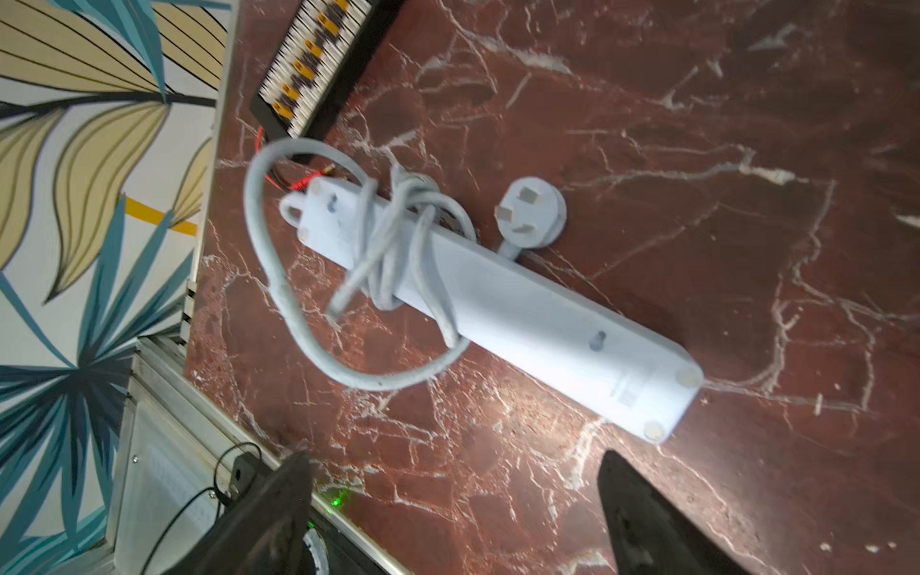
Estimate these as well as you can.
tool-frame planar end effector move to the plug:
right 42 mm; up 43 mm
the plug offset from the fingertips along pointing direction:
111 mm
